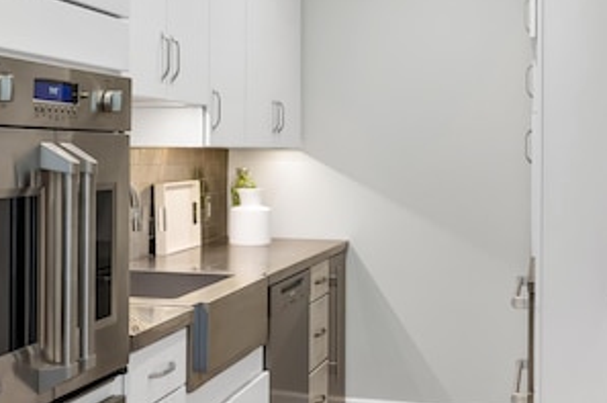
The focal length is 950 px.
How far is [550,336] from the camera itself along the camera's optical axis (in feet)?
10.00

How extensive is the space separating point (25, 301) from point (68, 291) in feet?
0.26

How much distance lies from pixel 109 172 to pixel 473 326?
274 cm

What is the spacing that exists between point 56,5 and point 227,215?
2754mm

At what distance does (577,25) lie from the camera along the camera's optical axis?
2977mm

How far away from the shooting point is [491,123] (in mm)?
4322

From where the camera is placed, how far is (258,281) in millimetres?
3095

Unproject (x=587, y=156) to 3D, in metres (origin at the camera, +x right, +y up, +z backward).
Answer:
(0.88, 0.14, -2.99)

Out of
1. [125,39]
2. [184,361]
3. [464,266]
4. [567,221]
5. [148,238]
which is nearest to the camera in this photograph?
[125,39]

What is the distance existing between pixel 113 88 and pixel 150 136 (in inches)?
50.4

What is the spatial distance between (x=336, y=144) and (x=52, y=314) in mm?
2921

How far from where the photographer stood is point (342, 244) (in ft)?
14.5

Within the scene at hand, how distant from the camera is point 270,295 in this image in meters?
3.25

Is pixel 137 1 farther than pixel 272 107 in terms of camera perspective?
No

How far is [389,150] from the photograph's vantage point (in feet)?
14.6

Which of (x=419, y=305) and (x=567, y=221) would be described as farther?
(x=419, y=305)

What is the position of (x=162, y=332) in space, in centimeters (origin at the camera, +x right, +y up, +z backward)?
(-34, -32, -230)

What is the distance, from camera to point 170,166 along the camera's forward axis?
12.8 feet

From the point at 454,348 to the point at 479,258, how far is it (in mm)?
430

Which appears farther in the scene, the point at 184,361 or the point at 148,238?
the point at 148,238

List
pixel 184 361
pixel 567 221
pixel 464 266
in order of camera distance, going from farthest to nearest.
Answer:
pixel 464 266 > pixel 567 221 > pixel 184 361

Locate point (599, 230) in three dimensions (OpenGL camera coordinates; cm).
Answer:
(92, -9, -299)

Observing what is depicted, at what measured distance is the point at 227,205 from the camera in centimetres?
454
